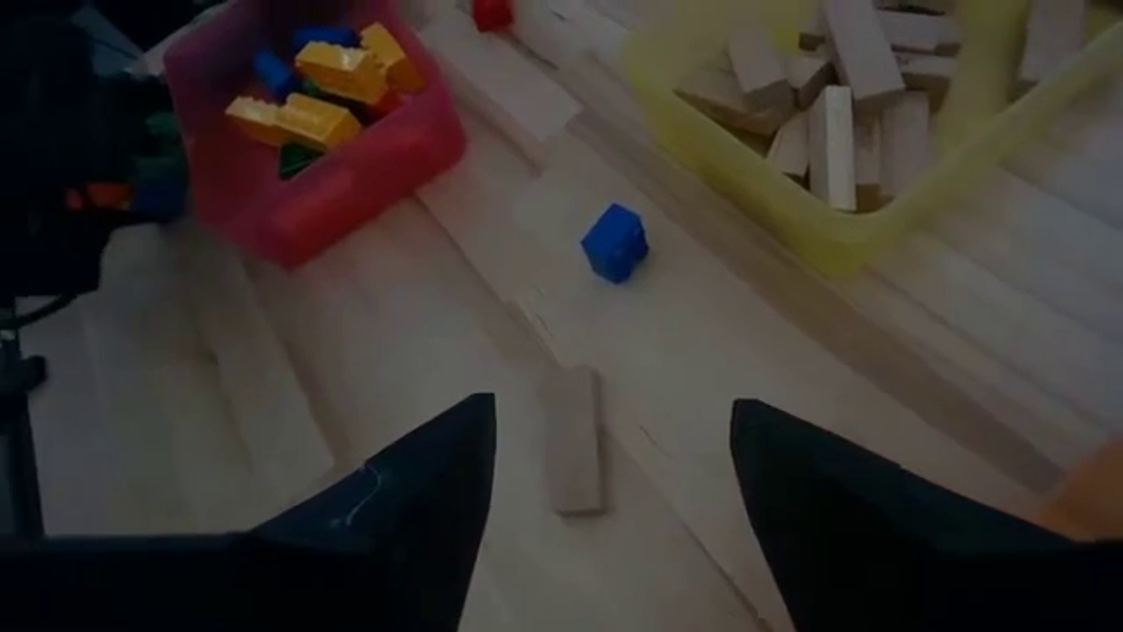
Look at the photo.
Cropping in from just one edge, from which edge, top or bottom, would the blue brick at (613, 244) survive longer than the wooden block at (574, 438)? Bottom
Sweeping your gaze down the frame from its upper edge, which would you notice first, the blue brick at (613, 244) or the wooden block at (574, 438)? The blue brick
